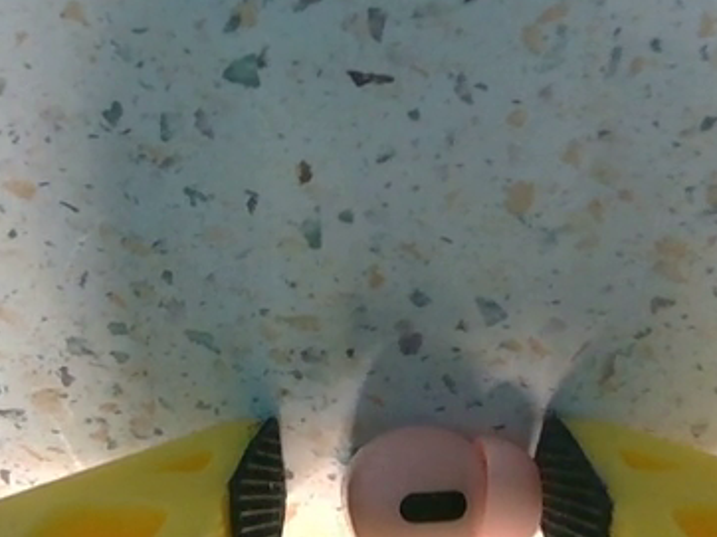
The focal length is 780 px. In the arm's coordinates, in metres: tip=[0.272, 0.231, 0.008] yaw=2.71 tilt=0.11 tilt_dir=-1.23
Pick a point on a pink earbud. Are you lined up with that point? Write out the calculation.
Pink earbud: pixel (436, 496)
Going straight down, the gripper lands at: (414, 460)
Error right in the picture ≈ 0.003 m
Error up in the picture ≈ 0.007 m (measured parallel to the ground, though from here the point appears below the landing spot)
Picture right, in the arm's axes = (cos(yaw), sin(yaw)) = (cos(2.71), sin(2.71)) = (-0.908, 0.418)
Picture up, in the arm's axes = (-sin(yaw), cos(yaw)) = (-0.418, -0.908)
Move = error right × picture right + error up × picture up = 0.003 × (-0.908, 0.418) + 0.007 × (-0.418, -0.908) = (-0.006, -0.005) m
Target = tip + move = (0.272, 0.231) + (-0.006, -0.005) = (0.266, 0.226) m
Length of the move = √((-0.006)² + (-0.005)²) = 0.008 m
Lined up (within 0.02 m)? 0.008 < 0.02, so yes
